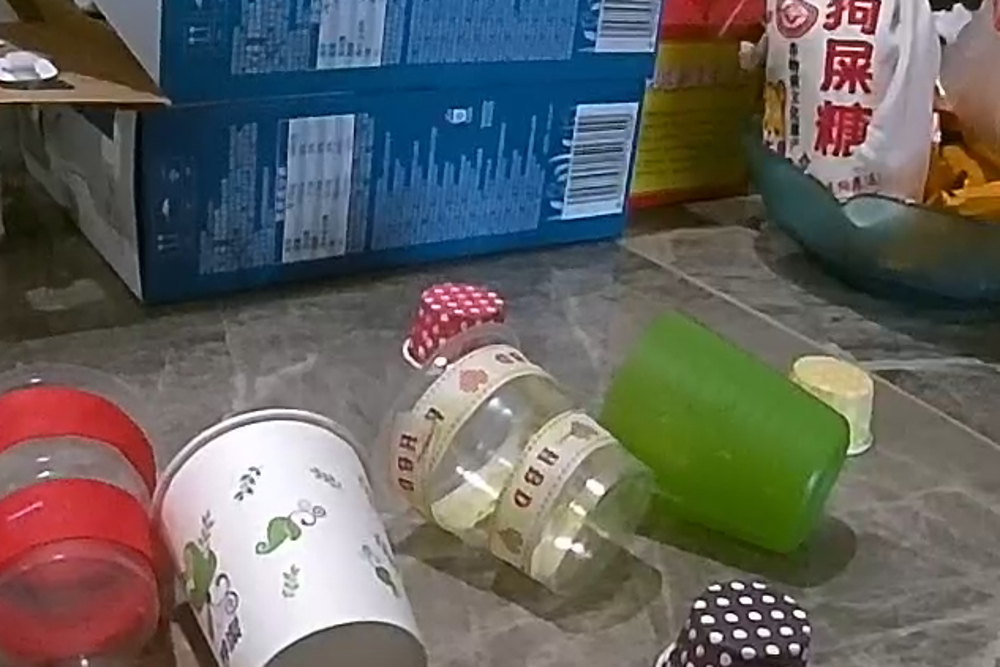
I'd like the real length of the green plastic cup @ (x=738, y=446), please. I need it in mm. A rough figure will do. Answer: 88 mm
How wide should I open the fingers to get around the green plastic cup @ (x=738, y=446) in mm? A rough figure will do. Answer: 62 mm
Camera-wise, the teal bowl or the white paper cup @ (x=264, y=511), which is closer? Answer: the white paper cup
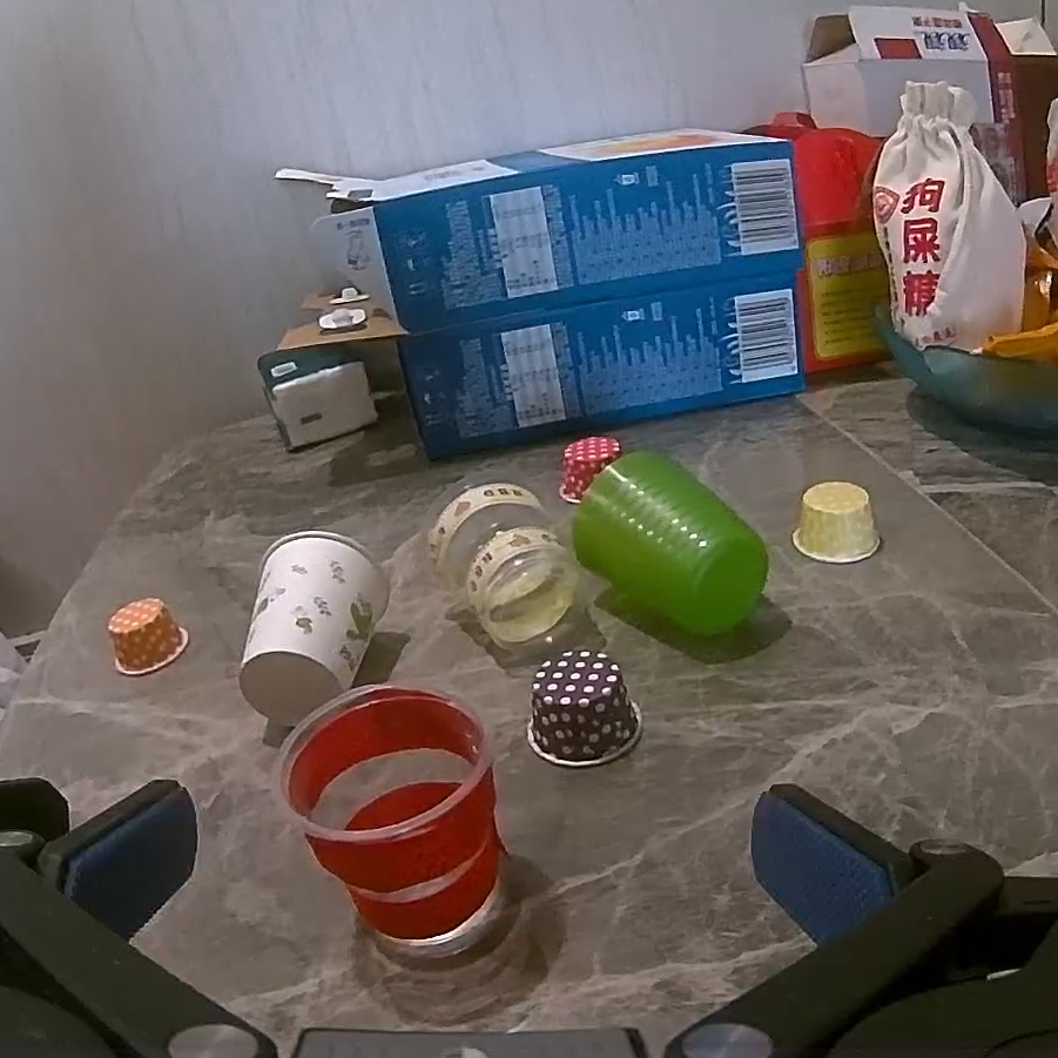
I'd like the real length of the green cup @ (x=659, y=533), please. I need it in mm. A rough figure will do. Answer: 99 mm
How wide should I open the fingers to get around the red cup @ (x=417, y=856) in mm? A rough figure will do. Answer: 64 mm
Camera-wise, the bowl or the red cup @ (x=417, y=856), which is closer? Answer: the red cup
